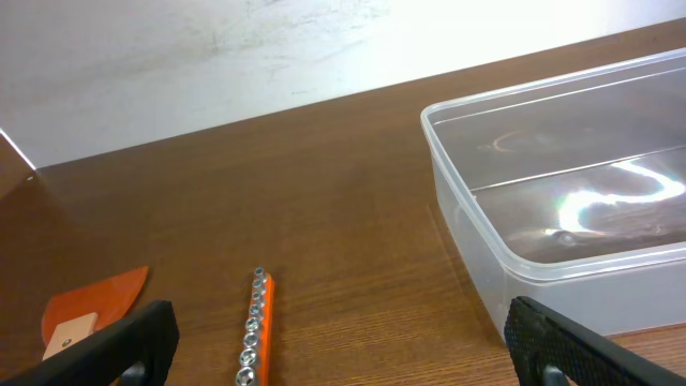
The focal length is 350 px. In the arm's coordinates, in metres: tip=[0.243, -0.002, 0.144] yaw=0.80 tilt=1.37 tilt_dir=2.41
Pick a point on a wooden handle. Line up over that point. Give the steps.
Wooden handle: pixel (70, 332)
Going straight down, the gripper lands: below the image
Gap right in the image ≈ -0.286 m
Gap up in the image ≈ 0.117 m
Image right, in the arm's axes = (cos(yaw), sin(yaw)) = (cos(0.80), sin(0.80)) = (0.697, 0.717)
Image up, in the arm's axes = (-sin(yaw), cos(yaw)) = (-0.717, 0.697)
Move = gap right * image right + gap up * image up = -0.286 * (0.697, 0.717) + 0.117 * (-0.717, 0.697) = (-0.283, -0.124) m
Goal = tip + move = (0.243, -0.002) + (-0.283, -0.124) = (-0.040, -0.126) m
Distance to move = sqrt((-0.283)^2 + (-0.124)^2) = 0.309 m
Lined up before the move (within 0.02 m)? 0.309 >= 0.02, so no
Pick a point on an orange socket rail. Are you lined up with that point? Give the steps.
Orange socket rail: pixel (258, 326)
Going straight down, the gripper lands: below the image
Gap right in the image ≈ -0.096 m
Gap up in the image ≈ 0.096 m
Image right, in the arm's axes = (cos(yaw), sin(yaw)) = (cos(0.80), sin(0.80)) = (0.697, 0.717)
Image up, in the arm's axes = (-sin(yaw), cos(yaw)) = (-0.717, 0.697)
Move = gap right * image right + gap up * image up = -0.096 * (0.697, 0.717) + 0.096 * (-0.717, 0.697) = (-0.136, -0.002) m
Goal = tip + move = (0.243, -0.002) + (-0.136, -0.002) = (0.107, -0.004) m
Distance to move = sqrt((-0.136)^2 + (-0.002)^2) = 0.136 m
Lined up (within 0.02 m)? 0.136 >= 0.02, so no
